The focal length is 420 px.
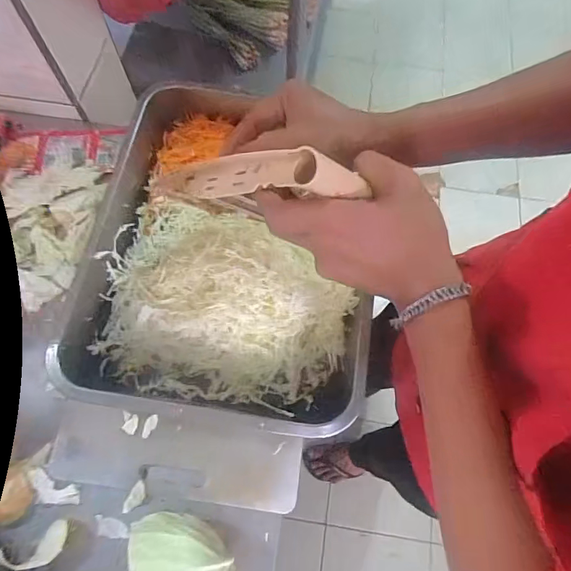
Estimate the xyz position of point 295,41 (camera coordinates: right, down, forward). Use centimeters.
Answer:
(2.6, -62.1, 107.9)

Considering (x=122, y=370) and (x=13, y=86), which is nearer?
(x=122, y=370)

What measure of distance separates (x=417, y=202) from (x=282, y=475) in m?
0.342

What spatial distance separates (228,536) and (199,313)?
0.797 ft

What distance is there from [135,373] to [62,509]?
16.1cm

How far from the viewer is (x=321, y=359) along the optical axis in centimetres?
50.9

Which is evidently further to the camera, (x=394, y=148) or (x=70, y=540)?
(x=70, y=540)

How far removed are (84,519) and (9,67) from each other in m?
0.586

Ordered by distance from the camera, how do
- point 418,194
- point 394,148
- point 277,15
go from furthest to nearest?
point 277,15
point 394,148
point 418,194

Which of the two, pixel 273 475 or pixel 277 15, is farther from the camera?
pixel 277 15

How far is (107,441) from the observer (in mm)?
484

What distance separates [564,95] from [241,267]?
0.332 meters

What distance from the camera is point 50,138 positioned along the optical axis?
2.078ft

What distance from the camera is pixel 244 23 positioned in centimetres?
103.5

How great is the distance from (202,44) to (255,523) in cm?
105.0

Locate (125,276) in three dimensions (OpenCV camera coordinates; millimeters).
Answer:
(-200, -11, 528)

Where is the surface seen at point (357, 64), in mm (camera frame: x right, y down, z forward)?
(347, -1066, 2037)

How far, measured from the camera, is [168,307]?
19.49 inches

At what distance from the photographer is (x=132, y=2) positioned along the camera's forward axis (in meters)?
0.613

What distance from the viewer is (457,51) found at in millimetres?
2314

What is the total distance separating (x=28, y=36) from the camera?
1.724ft

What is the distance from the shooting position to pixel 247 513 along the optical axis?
0.465 meters

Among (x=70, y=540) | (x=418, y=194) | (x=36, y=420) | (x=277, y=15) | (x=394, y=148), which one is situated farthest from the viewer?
(x=277, y=15)
